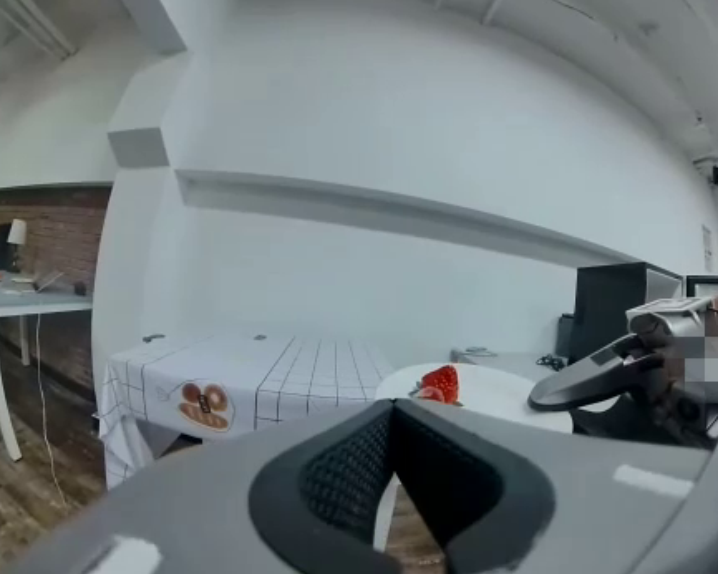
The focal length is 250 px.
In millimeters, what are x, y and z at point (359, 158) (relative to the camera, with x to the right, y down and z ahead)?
(-12, -609, 1111)

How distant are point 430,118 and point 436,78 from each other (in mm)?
319

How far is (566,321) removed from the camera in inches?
48.39

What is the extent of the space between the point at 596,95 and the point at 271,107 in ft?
8.340

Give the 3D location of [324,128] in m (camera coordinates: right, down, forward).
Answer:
(-0.188, -0.769, 1.106)

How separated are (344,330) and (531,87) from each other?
2.017 metres

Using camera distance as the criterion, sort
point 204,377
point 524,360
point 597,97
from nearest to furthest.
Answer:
point 204,377
point 524,360
point 597,97

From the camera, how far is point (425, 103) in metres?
1.134

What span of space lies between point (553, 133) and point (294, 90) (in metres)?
1.603

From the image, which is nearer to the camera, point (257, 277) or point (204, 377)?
point (204, 377)

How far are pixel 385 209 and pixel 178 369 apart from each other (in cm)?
110.6

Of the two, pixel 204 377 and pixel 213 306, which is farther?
pixel 213 306

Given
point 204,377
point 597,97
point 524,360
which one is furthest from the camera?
point 597,97

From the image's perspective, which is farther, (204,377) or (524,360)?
(524,360)

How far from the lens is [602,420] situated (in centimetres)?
12.9

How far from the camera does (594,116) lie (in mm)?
1206

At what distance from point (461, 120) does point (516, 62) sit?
86.2cm

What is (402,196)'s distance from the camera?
3.774 feet

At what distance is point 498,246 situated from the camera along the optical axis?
4.256ft

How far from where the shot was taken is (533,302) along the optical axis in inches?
51.31

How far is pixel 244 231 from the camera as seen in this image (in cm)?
123.3

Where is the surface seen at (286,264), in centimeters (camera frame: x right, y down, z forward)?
(-36.4, -11.0, 124.0)

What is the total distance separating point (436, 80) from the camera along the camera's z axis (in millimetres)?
1141
